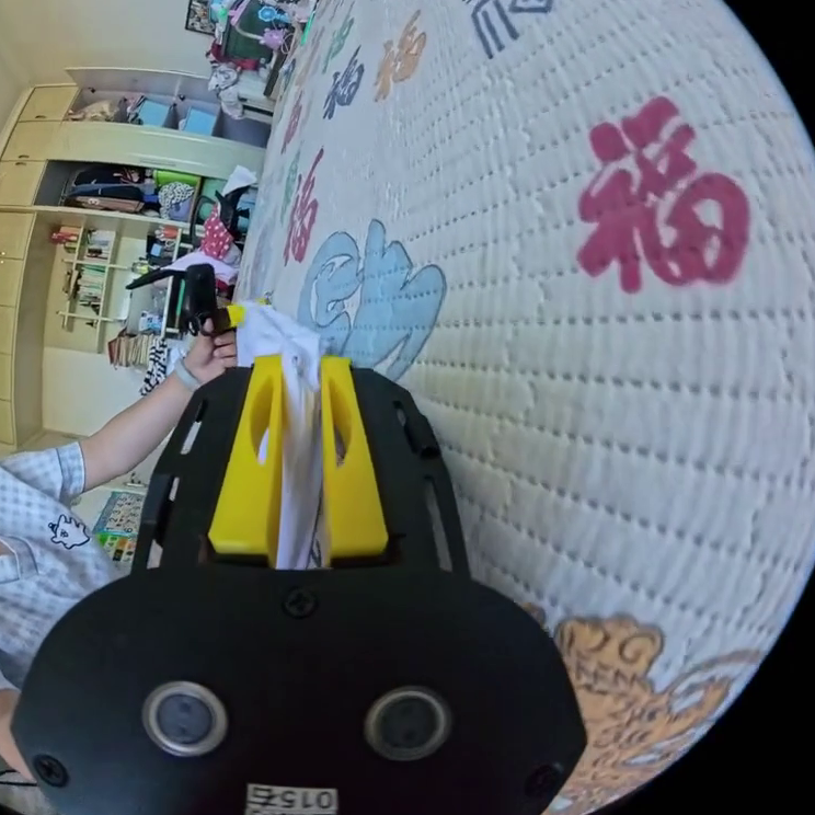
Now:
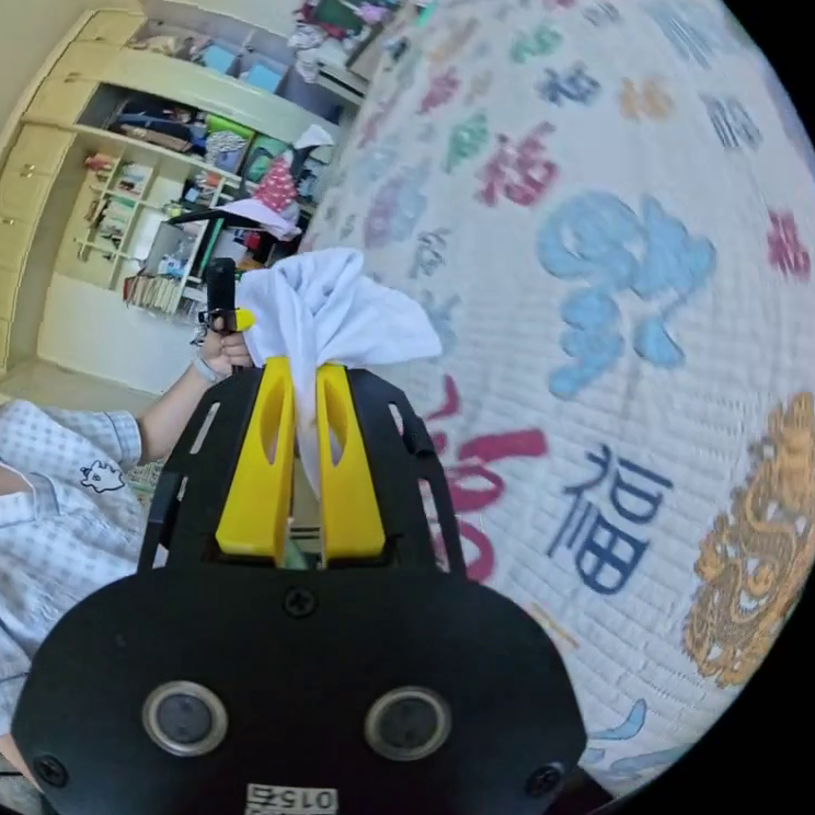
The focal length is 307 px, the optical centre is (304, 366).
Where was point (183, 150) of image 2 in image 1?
[137, 210]
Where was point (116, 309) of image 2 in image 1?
[107, 371]
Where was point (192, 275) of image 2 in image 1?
[168, 326]
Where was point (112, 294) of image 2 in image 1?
[101, 357]
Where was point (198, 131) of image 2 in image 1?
[149, 188]
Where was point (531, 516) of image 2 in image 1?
hidden
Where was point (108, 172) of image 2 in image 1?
[75, 243]
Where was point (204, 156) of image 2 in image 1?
[158, 211]
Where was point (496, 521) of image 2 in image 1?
hidden
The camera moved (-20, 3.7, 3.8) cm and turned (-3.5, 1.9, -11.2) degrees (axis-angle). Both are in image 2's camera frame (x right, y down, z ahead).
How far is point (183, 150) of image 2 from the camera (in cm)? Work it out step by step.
Match in image 1: (137, 210)
Lens distortion: too large to triangulate
Depth ~ 193.7 cm
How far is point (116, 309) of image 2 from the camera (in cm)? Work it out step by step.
Match in image 1: (107, 371)
Lens distortion: too large to triangulate
Depth ~ 257.2 cm
